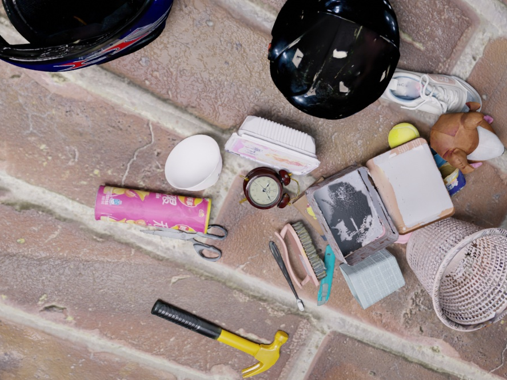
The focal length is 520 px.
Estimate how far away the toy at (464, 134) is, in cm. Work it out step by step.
Edge pixels: (480, 103), (439, 154)
True size across the line of sight ≈ 13.4 cm
Size in pixels = √((480 - 439)² + (154 - 103)²) = 65 px
Depth = focal length × true size / size in pixels = 520 × 13.4 / 65 = 107.2 cm
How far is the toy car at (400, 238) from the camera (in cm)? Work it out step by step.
Edge pixels: (376, 238), (412, 232)
True size across the line of sight ≈ 8.1 cm
Size in pixels = √((412 - 376)² + (238 - 232)²) = 36 px
Depth = focal length × true size / size in pixels = 520 × 8.1 / 36 = 117.0 cm
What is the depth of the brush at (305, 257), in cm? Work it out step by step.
Edge pixels: (286, 223), (317, 286)
True size across the line of sight ≈ 14.9 cm
Size in pixels = √((317 - 286)² + (286 - 223)²) = 70 px
Depth = focal length × true size / size in pixels = 520 × 14.9 / 70 = 110.7 cm
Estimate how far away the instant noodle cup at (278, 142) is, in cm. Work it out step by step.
Edge pixels: (232, 133), (319, 163)
True size across the line of sight ≈ 17.9 cm
Size in pixels = √((319 - 232)² + (163 - 133)²) = 92 px
Depth = focal length × true size / size in pixels = 520 × 17.9 / 92 = 101.2 cm
